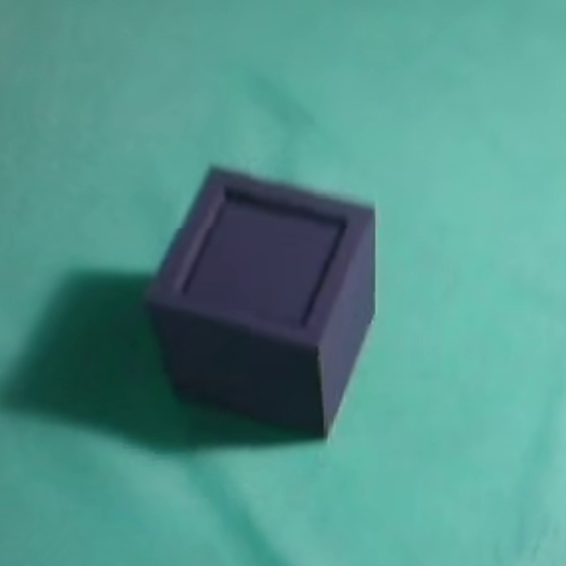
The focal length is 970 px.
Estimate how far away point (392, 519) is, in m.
0.45
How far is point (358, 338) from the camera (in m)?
0.48
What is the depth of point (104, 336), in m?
0.50
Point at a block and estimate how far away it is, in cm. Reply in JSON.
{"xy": [261, 259], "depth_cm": 42.6}
